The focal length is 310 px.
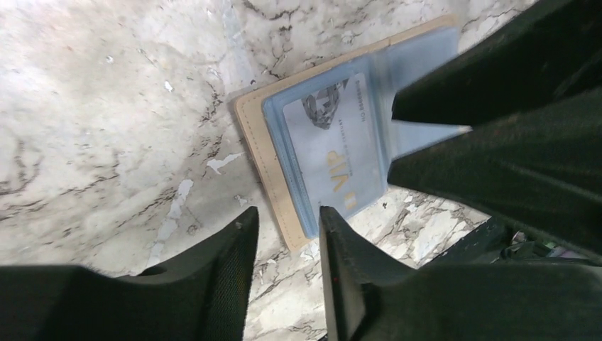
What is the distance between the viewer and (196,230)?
0.167m

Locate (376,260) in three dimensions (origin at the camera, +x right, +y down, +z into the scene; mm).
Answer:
(19, 23, 81)

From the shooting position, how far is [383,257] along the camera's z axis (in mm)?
85

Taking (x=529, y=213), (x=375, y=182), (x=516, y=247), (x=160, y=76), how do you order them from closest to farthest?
(x=529, y=213) → (x=160, y=76) → (x=375, y=182) → (x=516, y=247)

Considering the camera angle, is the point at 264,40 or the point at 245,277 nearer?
the point at 245,277

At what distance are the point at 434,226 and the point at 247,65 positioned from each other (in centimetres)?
21.6

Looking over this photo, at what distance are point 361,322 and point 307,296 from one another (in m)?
0.182

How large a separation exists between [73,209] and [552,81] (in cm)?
20.8

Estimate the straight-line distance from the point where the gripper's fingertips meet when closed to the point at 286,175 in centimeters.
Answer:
3.0

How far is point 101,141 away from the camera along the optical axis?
13.2 centimetres

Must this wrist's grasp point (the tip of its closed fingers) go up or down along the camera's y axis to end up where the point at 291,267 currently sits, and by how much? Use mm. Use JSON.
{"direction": "down", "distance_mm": 45}

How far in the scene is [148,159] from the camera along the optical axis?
143 mm

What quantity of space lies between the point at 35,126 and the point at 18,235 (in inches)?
1.88

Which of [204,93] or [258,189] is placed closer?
[204,93]

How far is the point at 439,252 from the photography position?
294mm

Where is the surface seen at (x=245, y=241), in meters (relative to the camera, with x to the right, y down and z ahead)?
(-0.022, 0.024, 0.113)

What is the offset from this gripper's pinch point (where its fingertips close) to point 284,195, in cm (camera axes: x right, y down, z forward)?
(-0.4, -0.7, 3.0)

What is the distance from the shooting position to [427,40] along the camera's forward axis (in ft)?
0.612

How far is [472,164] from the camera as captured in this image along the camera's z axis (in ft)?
0.325

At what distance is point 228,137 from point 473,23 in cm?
18.8

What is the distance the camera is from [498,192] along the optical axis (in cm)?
10.6

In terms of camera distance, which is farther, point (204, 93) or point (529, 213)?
point (204, 93)

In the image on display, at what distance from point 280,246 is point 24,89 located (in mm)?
146

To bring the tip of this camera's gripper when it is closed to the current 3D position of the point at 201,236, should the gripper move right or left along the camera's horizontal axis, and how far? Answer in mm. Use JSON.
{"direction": "left", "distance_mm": 49}

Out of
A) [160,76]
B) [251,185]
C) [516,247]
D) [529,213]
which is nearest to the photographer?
[529,213]

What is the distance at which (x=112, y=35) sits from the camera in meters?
0.121

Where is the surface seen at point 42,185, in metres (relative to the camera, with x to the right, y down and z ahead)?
(-0.109, 0.004, 0.127)
